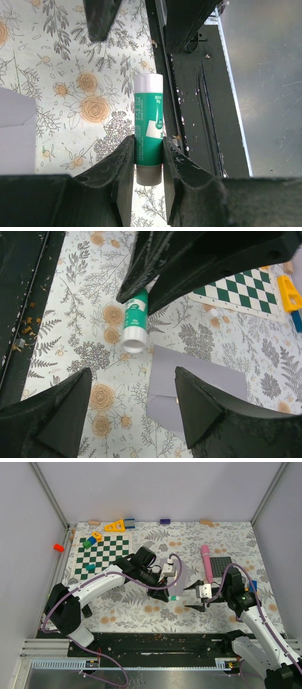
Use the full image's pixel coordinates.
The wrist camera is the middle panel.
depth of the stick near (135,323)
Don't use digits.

sixteen centimetres

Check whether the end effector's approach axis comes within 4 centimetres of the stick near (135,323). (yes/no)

yes

